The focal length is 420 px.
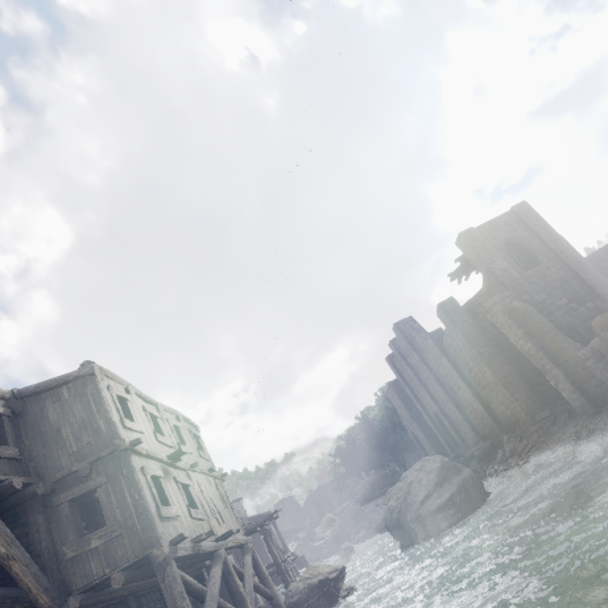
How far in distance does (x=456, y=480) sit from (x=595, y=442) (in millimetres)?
9199

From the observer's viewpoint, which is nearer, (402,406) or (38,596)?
(38,596)

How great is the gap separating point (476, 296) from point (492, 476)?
11567 mm

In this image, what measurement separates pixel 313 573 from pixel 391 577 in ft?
15.0

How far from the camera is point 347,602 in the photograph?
19.5 metres

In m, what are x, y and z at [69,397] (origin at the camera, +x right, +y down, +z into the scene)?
(-6.59, 2.66, 12.00)

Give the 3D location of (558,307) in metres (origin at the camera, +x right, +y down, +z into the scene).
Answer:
(13.93, 0.25, 22.71)

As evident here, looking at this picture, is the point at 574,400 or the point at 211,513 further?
the point at 574,400

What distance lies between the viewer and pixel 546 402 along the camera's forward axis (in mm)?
24865

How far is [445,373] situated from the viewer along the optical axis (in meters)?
34.3

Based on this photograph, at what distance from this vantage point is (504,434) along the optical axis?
28838 mm

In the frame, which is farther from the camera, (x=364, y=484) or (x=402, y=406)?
(x=364, y=484)

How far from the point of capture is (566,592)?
324 inches

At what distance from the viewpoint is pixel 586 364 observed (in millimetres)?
19239

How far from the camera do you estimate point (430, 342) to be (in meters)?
32.9

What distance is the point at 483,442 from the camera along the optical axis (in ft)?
101

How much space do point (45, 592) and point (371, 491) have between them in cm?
7003

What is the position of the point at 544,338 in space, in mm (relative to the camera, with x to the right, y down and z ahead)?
(12165, 1767, 21018)

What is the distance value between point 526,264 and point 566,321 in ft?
40.4

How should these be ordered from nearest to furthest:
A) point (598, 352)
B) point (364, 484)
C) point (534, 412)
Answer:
point (598, 352) < point (534, 412) < point (364, 484)

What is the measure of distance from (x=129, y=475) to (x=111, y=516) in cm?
97

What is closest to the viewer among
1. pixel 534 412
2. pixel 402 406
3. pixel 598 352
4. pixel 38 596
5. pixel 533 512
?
pixel 38 596

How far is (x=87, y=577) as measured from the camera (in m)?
9.69
